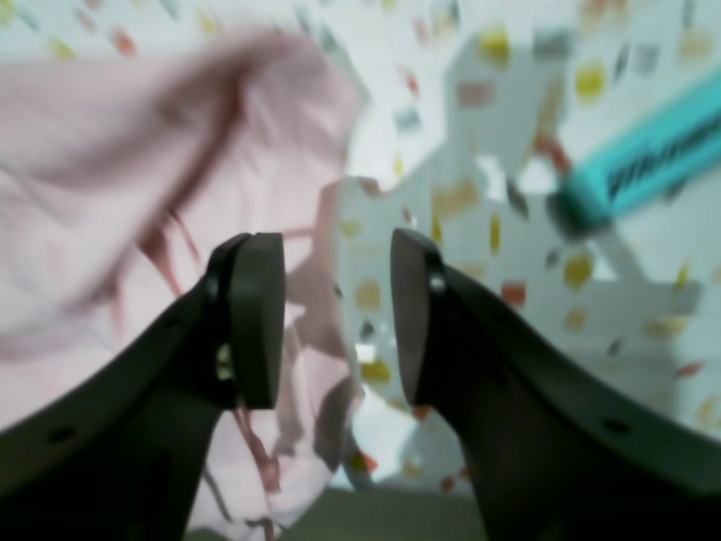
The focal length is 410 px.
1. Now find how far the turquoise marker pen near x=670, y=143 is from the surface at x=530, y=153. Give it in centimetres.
4.4 centimetres
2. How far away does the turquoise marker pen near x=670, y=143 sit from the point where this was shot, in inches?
5.7 inches
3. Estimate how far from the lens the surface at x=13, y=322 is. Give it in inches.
6.7 inches
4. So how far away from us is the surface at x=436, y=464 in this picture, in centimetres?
17.9 centimetres
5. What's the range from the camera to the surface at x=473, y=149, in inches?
6.0 inches
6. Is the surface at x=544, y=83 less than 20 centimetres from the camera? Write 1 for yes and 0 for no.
1
